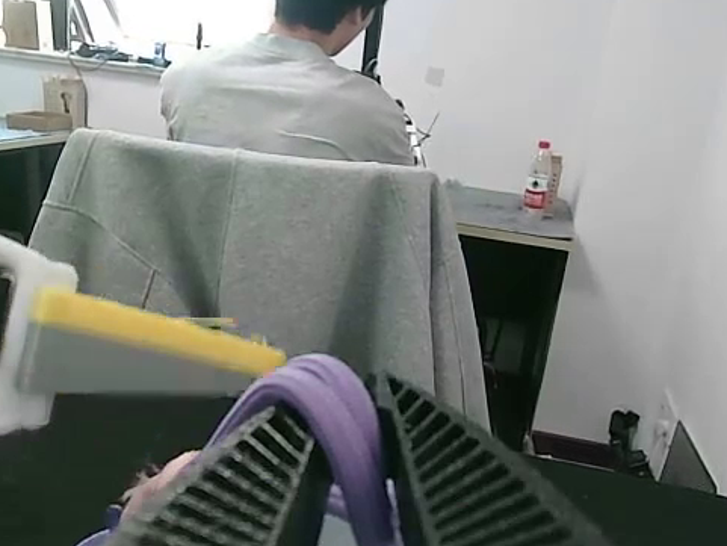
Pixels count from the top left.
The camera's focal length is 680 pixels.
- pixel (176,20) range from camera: 2.28 m.
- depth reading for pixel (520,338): 2.08 m.
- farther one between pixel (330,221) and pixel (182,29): Pixel (182,29).
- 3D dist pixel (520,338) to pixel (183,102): 1.35 m.
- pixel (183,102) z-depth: 1.06 m.
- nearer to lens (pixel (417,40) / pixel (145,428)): Pixel (145,428).
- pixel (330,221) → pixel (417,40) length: 1.37 m.
